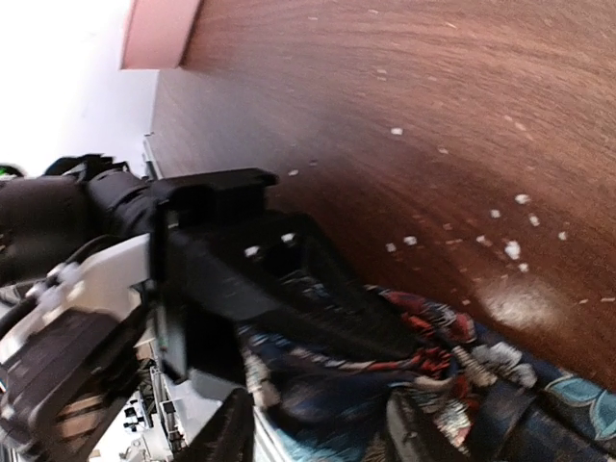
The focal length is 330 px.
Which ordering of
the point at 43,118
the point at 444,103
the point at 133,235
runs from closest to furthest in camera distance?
the point at 444,103 < the point at 133,235 < the point at 43,118

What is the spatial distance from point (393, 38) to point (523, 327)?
11.6 cm

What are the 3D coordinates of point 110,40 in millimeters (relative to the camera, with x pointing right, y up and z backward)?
(-393, 365, -475)

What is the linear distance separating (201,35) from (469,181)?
341 mm

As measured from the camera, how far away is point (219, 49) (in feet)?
0.855

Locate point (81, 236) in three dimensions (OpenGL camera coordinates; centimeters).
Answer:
(-11.7, -0.4, -13.6)

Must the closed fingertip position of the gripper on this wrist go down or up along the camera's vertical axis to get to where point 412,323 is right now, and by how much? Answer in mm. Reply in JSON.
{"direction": "up", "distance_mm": 20}

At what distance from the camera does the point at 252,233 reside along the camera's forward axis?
0.396 feet

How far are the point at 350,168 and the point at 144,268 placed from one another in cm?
9.5

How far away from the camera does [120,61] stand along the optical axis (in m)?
0.315

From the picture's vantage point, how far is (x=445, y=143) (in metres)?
0.102

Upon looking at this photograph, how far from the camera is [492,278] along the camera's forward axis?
0.092 m

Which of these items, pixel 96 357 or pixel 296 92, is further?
pixel 296 92

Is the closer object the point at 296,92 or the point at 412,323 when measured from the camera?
the point at 412,323

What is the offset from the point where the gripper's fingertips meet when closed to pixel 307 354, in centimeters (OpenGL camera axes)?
(-0.3, 1.5, -0.5)

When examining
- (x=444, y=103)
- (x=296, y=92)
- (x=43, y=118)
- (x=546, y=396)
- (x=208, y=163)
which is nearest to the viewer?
(x=546, y=396)

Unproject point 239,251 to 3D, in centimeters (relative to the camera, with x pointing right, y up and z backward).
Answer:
(-2.5, -0.8, -10.8)

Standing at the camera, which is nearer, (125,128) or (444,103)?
(444,103)

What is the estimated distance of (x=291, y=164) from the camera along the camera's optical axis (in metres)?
0.178

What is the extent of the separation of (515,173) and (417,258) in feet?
0.156

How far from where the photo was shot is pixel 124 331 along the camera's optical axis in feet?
0.289

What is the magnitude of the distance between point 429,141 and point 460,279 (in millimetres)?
49

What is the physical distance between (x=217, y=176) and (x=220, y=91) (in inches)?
6.46

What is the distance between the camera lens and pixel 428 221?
0.111 m

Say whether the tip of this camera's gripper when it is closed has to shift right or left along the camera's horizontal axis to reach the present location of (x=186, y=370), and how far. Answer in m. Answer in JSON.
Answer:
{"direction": "left", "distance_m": 0.055}

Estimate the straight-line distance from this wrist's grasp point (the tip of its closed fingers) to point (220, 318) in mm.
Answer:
57

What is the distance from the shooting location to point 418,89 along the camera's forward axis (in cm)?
10.8
